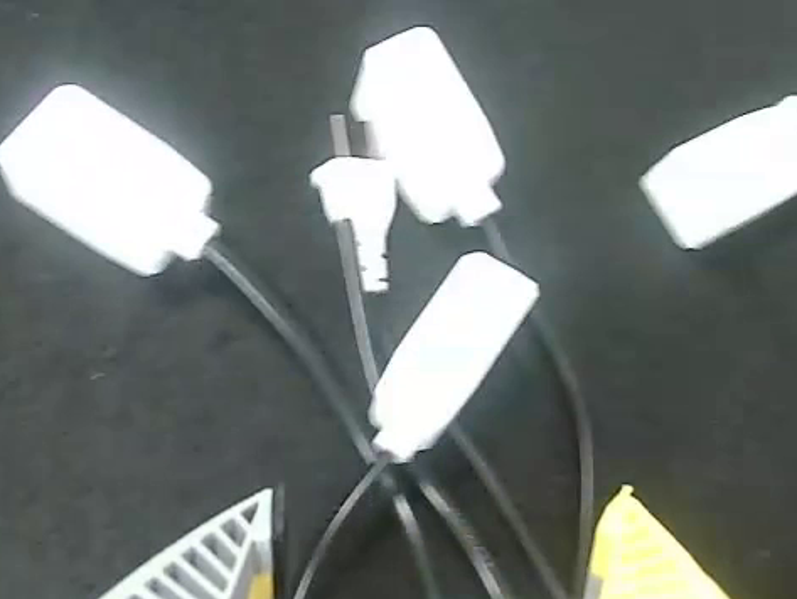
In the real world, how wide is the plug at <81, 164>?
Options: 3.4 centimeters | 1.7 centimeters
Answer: 3.4 centimeters
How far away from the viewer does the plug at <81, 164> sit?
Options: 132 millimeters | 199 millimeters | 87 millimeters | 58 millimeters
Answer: 199 millimeters
